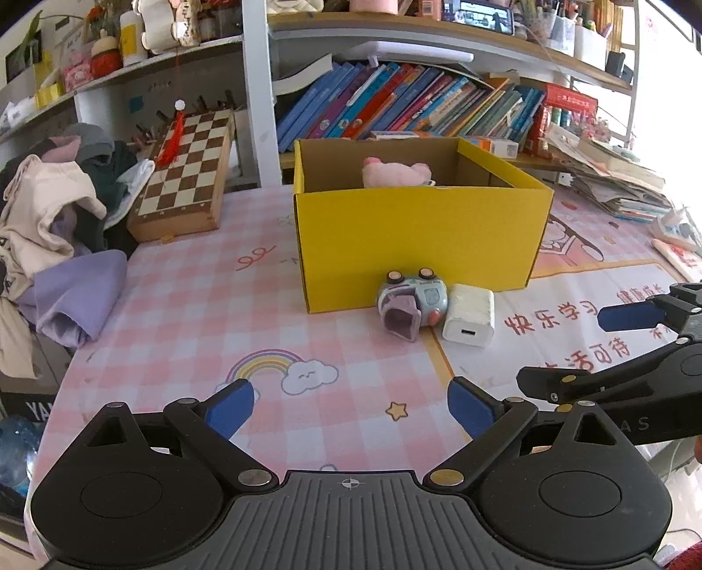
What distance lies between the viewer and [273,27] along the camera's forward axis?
437mm

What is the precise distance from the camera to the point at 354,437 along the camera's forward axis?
21.1cm

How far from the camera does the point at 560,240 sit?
427mm

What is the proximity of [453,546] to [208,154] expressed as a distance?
0.565 metres

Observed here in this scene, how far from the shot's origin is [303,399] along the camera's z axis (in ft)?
0.769

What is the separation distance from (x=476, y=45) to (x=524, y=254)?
56.2cm

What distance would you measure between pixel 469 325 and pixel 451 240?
74 millimetres

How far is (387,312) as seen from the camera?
267mm

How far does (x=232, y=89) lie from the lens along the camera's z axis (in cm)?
65.6

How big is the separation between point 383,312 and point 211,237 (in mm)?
294

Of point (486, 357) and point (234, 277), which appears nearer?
point (486, 357)

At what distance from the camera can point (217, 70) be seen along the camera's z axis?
62.4cm

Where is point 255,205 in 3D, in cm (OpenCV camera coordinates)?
(-15.9, -15.9, 50.5)

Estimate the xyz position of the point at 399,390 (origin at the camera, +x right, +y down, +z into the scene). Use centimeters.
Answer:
(3.5, 6.6, 24.0)

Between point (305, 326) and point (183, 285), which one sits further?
point (183, 285)

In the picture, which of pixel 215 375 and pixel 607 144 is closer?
pixel 215 375

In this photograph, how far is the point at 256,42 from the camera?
1.308 feet

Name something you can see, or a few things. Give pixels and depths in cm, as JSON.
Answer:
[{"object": "yellow box", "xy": [419, 241], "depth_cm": 27.0}, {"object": "pink checked mat", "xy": [189, 316], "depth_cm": 30.6}, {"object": "white charger", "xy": [470, 314], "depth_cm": 26.5}, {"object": "pink plush toy", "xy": [395, 173], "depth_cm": 36.2}, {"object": "chessboard", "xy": [184, 173], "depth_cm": 43.9}]
